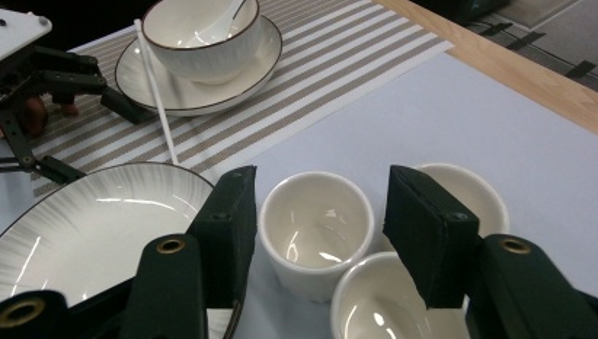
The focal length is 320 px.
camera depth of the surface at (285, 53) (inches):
14.9
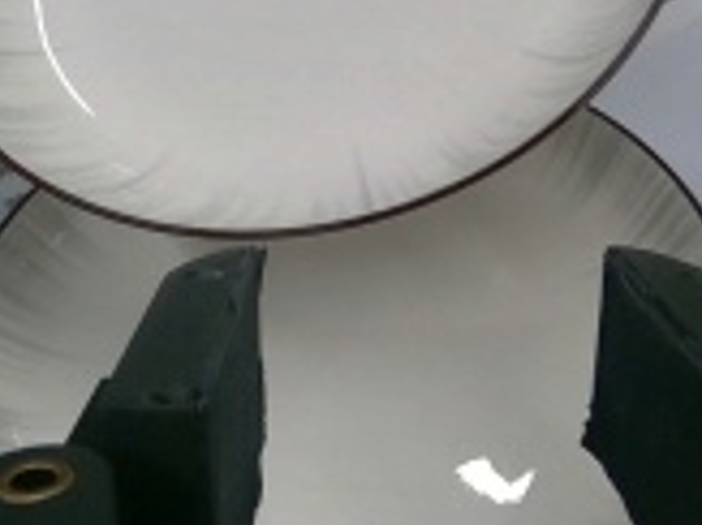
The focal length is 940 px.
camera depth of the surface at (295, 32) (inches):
8.9
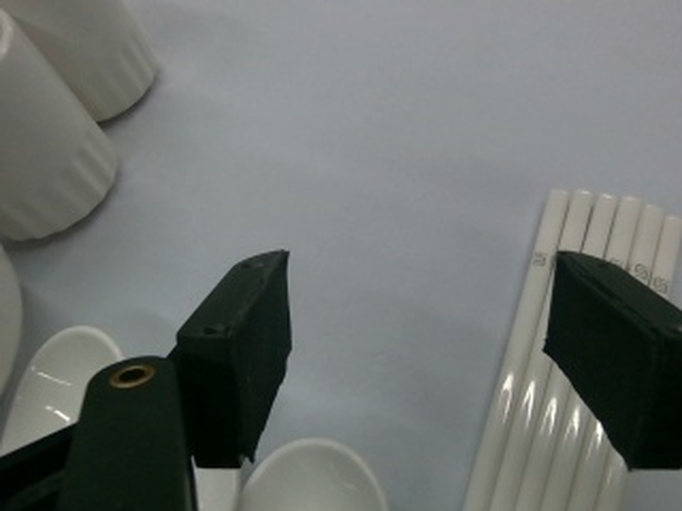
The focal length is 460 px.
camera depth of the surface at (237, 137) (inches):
8.7
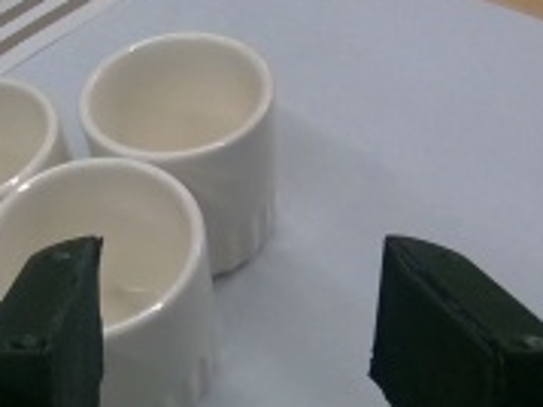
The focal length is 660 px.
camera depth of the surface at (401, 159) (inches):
11.4
